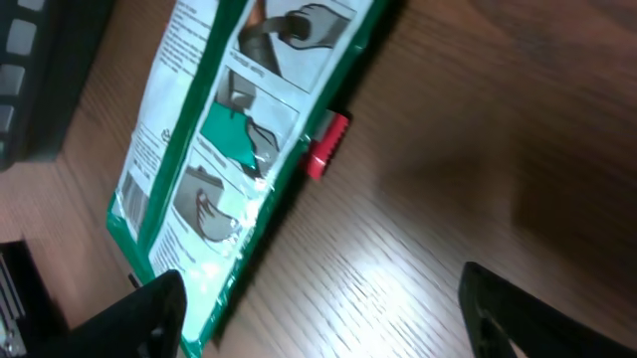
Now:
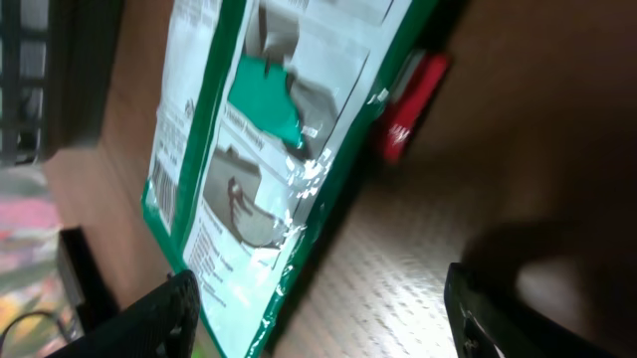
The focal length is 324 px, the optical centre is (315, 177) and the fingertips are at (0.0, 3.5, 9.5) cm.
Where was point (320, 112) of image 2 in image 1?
[268, 146]
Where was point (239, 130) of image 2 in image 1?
[208, 154]
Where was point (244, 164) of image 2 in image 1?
[210, 179]
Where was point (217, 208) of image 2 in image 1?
[185, 213]
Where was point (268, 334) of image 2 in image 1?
[221, 314]
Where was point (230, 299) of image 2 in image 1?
[190, 285]
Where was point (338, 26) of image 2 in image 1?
[282, 91]
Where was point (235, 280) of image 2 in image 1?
[196, 269]
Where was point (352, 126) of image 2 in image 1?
[289, 156]
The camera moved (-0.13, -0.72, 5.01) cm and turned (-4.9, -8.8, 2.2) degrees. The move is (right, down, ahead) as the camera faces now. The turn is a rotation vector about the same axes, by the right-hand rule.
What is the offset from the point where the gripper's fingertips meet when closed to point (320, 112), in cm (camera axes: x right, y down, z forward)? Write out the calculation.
In image 1: (268, 146)
Lens distortion: small
With the camera's turn undone = (268, 146) rotated by (4.9, 8.8, -2.2) degrees = (316, 119)
Parallax in y = 119 - 112 = 7 px, too small to triangulate
Depth by eye ≈ 9.7 cm
Right of the camera = (x - centre x) × depth / focal length = (320 - 315) × 9.7 / 324 = 0.1 cm
Down from the camera = (y - centre y) × depth / focal length = (112 - 177) × 9.7 / 324 = -1.9 cm
From the fingertips = (right, down, depth) - fingertips = (0.1, -1.9, 9.7) - (0.0, 3.5, 9.5) = (0.1, -5.4, 0.2) cm
Would closing now pinch that exact spot? no
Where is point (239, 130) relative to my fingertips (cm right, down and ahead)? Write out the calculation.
In image 1: (208, 154)
Lens distortion: small
With the camera's turn undone = (208, 154) rotated by (4.9, 8.8, -2.2) degrees = (259, 130)
Parallax in x = 259 - 239 = 20 px
Pixels from centre = 259 - 315 = -56 px
Depth = (focal length × move right - pixels from centre × move ahead) / parallax = (324 × (-0.13) - (-56) × 5.01) / 20 = (-42.12 - (-280.56)) / 20 = 238.44 / 20 = 11.9 cm
Right of the camera = (x - centre x) × depth / focal length = (239 - 315) × 11.9 / 324 = -2.8 cm
Down from the camera = (y - centre y) × depth / focal length = (130 - 177) × 11.9 / 324 = -1.7 cm
From the fingertips = (right, down, depth) - fingertips = (-2.8, -1.7, 11.9) - (0.0, 3.5, 9.5) = (-2.8, -5.2, 2.4) cm
Would closing now pinch that exact spot? no
